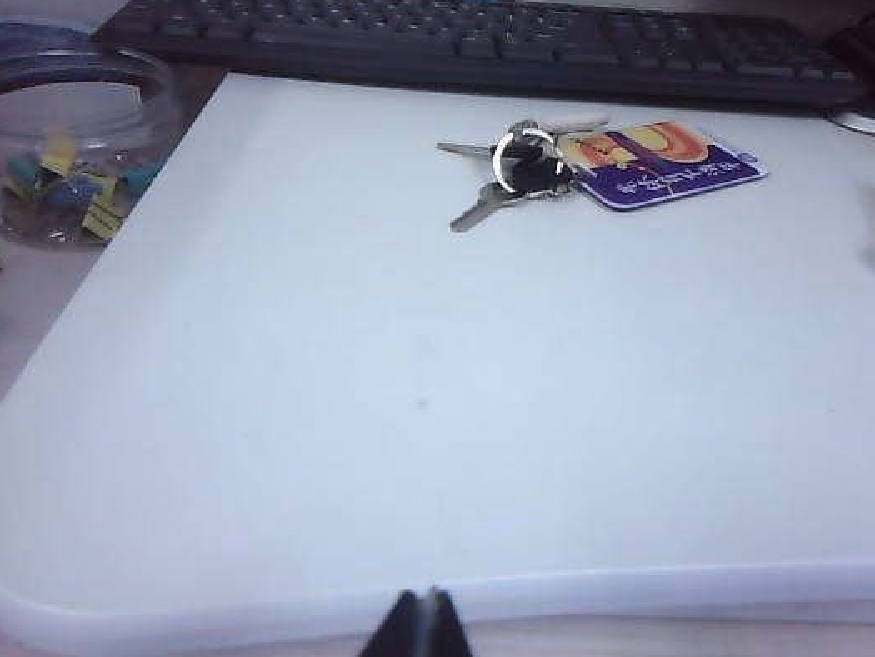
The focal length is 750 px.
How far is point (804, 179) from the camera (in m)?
0.400
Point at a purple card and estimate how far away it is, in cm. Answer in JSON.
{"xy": [645, 165], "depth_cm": 37.8}
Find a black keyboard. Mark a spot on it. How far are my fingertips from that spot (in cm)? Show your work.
Where the fingertips would meet: at (428, 614), depth ≈ 9.5 cm
Black keyboard: at (297, 29), depth ≈ 42.8 cm
Ahead = object depth - fingertip depth = 42.8 - 9.5 = 33.3 cm
Right of the fingertips ≈ -10.6 cm
Down from the fingertips ≈ -19.6 cm
Distance = √(ahead² + right² + down²) = √(33.3² + (-10.6)² + (-19.6)²) = 40.1 cm
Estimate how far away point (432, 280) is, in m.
0.290
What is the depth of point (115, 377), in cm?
23.2
